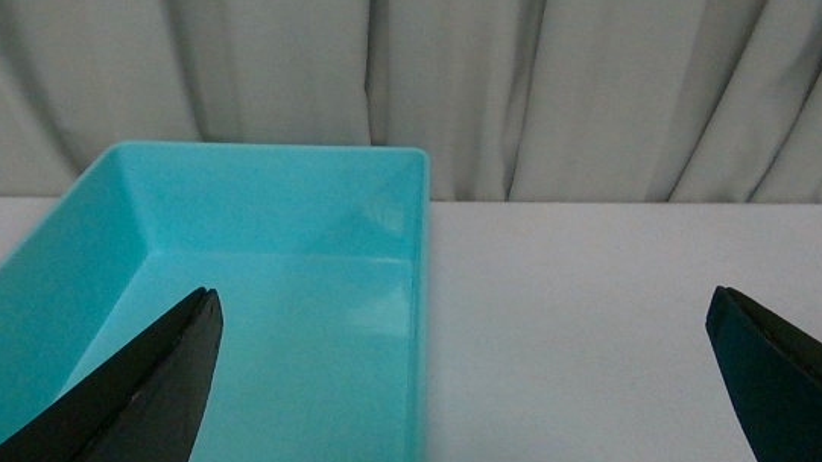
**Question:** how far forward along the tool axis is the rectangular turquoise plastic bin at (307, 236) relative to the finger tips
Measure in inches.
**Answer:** 12.4 inches

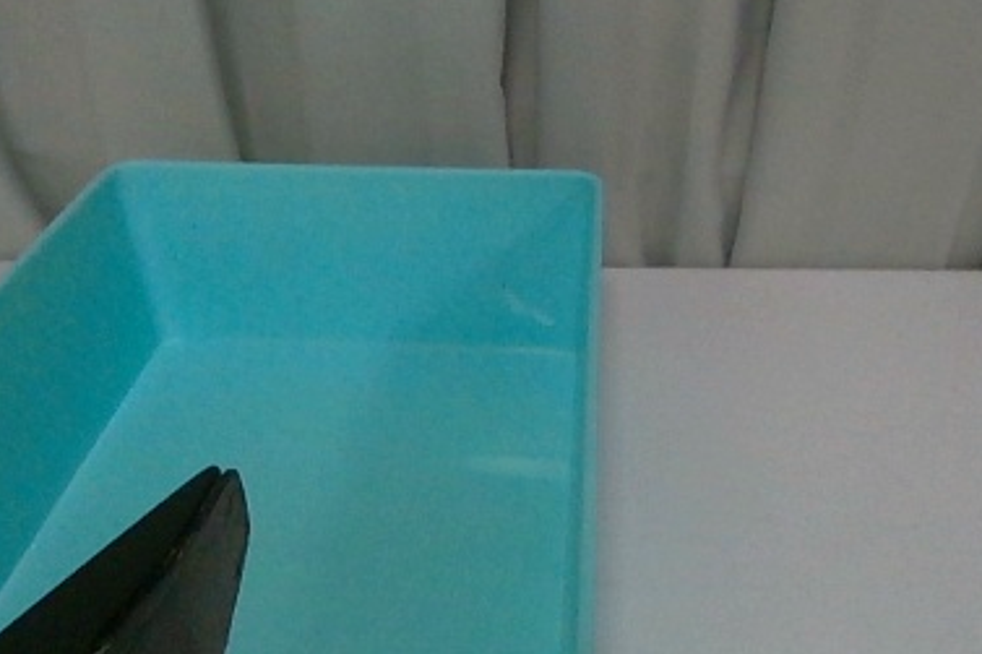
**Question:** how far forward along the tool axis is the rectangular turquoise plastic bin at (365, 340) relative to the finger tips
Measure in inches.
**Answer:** 14.1 inches

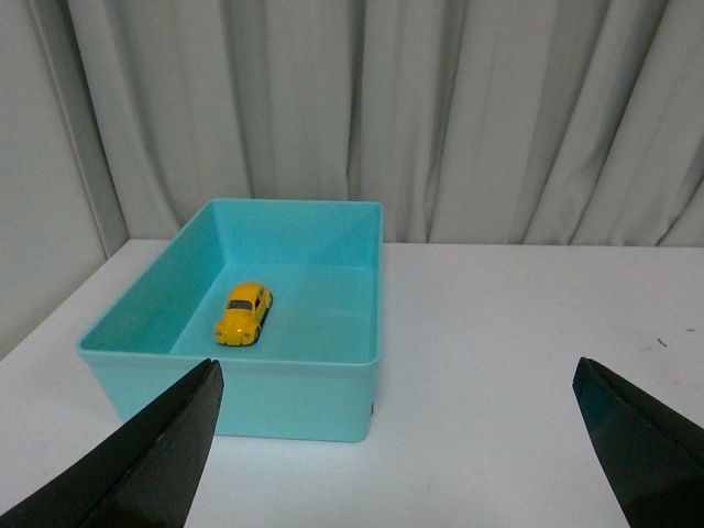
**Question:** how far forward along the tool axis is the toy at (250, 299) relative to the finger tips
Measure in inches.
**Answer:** 12.9 inches

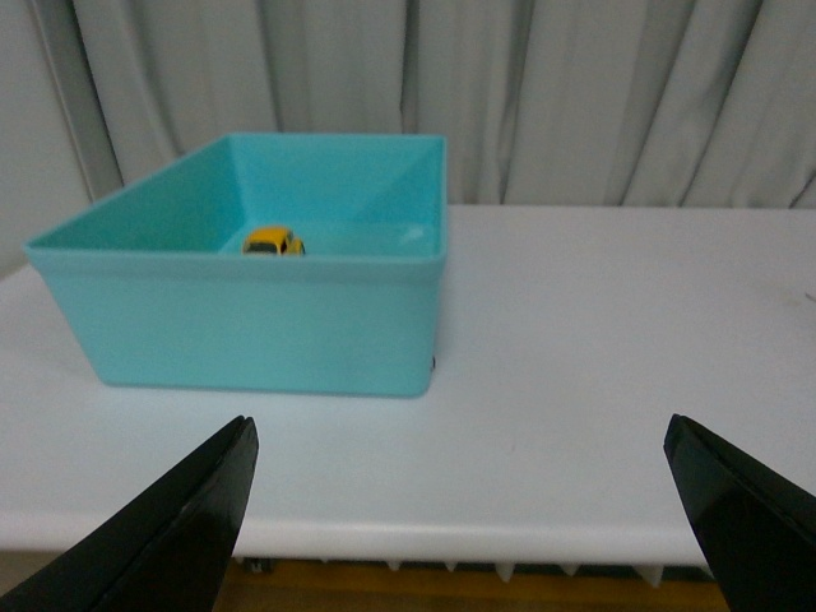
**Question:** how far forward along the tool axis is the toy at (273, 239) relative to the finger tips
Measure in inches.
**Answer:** 15.3 inches

